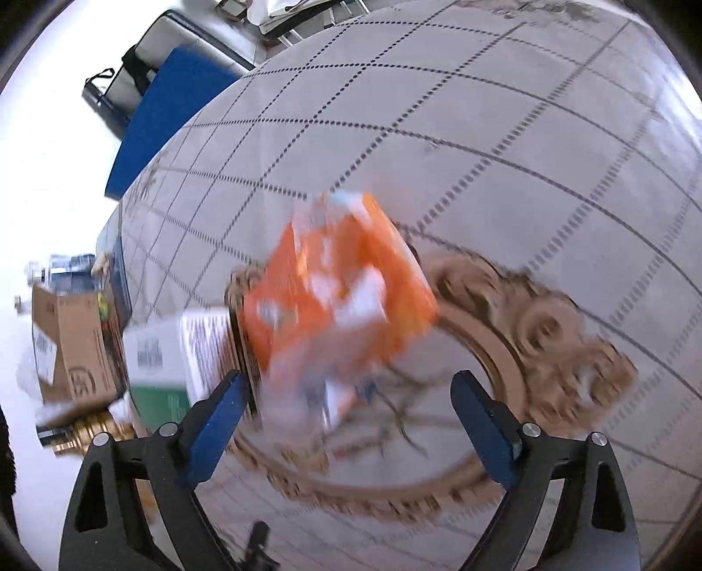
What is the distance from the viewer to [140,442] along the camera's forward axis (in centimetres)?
5.6

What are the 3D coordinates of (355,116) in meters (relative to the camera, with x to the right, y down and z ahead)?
(0.004, -0.126, 0.158)

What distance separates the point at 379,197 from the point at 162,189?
30.4 cm

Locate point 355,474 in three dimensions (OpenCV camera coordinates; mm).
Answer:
(5, 136, 179)

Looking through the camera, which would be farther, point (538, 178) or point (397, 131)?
point (397, 131)

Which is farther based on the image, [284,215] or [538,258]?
[284,215]

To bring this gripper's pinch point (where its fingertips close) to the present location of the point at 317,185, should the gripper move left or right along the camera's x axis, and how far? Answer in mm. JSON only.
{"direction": "left", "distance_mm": 23}

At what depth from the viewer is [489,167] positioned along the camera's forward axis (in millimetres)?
127

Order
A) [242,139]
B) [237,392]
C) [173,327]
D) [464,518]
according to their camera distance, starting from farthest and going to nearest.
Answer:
[242,139] → [464,518] → [173,327] → [237,392]

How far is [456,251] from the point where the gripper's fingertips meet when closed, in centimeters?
8.5

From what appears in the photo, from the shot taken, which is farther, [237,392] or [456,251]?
[456,251]

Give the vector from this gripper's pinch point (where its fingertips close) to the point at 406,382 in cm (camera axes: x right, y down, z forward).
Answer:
(3.3, 1.5, 2.9)

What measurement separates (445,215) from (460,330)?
0.211 feet

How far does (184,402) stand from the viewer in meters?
0.12

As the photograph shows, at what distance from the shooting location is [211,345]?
0.435ft

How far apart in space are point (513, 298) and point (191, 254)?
0.919 ft

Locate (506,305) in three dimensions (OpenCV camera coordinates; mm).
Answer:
(84, 4, 128)

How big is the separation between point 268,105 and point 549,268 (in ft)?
0.82

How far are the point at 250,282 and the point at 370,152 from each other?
0.13 metres

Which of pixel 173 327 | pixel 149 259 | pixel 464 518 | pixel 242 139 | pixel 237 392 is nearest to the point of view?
pixel 237 392

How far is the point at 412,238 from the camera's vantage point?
0.15m

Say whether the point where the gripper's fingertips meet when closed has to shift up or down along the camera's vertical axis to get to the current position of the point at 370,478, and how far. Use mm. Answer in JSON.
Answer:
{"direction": "down", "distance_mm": 100}

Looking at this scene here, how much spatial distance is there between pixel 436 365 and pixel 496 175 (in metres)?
0.12

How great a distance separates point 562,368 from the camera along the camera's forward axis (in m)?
0.12

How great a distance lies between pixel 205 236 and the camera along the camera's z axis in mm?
232

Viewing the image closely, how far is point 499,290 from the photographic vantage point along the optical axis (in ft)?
0.42

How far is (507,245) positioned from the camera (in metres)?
0.13
